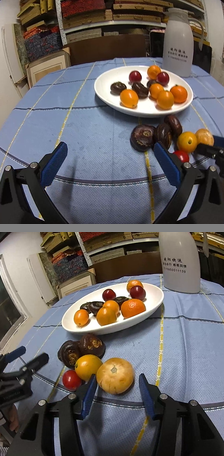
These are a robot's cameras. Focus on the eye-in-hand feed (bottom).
distance from camera to the tan fruit at (x=115, y=376)? A rough figure will do. Don't use digits.

one hundred four millimetres

Depth reading at the white plate at (x=152, y=309)? A rough figure will do. Don't use digits.

one hundred fifty-five millimetres

How far away from the viewer does the point at (x=147, y=386) sit? A rough figure will do. Don't use digits.

eighty-four millimetres

Of the two, the point at (x=36, y=399) and the point at (x=163, y=273), which is closest to the camera?

the point at (x=36, y=399)

